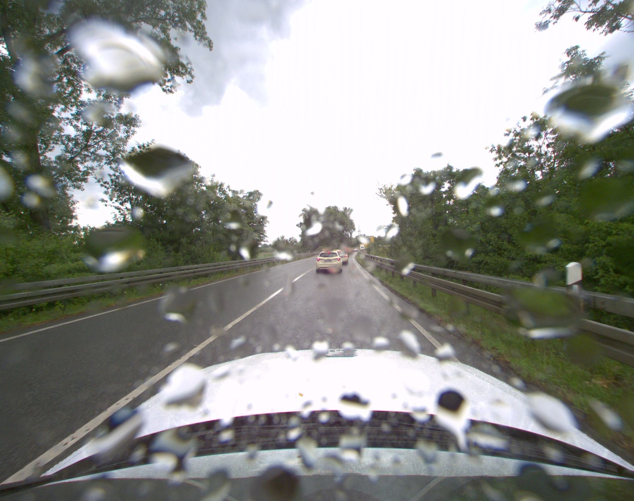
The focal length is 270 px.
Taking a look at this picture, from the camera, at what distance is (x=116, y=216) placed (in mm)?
19378

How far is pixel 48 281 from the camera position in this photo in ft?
27.8

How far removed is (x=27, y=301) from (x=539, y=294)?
33.1 feet

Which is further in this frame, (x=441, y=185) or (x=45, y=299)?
(x=441, y=185)

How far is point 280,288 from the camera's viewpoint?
36.1ft

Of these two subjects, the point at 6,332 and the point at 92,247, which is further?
the point at 92,247

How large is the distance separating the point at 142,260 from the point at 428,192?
16.7 m

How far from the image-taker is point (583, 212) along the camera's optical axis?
4.82m

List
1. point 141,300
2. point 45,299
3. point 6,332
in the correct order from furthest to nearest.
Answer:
point 141,300
point 45,299
point 6,332

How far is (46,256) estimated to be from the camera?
938cm

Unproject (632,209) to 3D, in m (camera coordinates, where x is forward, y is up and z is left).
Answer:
(4.14, 0.67, -5.28)

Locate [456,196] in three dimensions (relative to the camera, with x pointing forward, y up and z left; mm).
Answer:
(15039, 3102, -8145)

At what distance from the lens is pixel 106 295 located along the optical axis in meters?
10.4

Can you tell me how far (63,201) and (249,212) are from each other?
1408 cm

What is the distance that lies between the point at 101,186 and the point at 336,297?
734 inches

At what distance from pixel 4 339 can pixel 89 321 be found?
125cm

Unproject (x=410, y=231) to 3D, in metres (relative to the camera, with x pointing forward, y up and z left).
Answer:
(20.14, 1.48, -7.28)

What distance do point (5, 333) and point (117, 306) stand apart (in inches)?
103

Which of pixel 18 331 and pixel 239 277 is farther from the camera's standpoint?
pixel 239 277

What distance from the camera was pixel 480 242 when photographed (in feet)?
25.3

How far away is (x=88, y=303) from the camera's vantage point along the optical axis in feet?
28.8

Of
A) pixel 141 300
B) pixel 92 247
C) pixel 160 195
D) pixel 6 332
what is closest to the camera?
pixel 6 332

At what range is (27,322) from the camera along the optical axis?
21.4 ft
